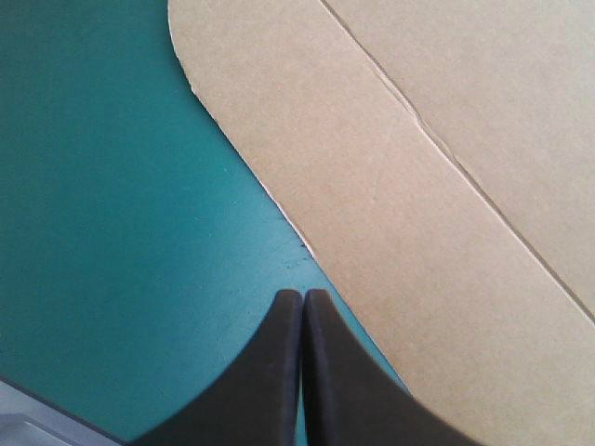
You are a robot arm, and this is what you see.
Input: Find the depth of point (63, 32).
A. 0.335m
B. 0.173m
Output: A
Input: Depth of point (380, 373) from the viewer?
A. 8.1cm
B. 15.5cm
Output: A
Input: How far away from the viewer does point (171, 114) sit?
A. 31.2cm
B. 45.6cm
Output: A
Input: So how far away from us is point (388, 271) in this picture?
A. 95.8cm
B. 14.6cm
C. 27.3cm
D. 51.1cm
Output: C
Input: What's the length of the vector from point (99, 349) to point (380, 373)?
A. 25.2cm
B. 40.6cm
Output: A
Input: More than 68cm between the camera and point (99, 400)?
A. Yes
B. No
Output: B
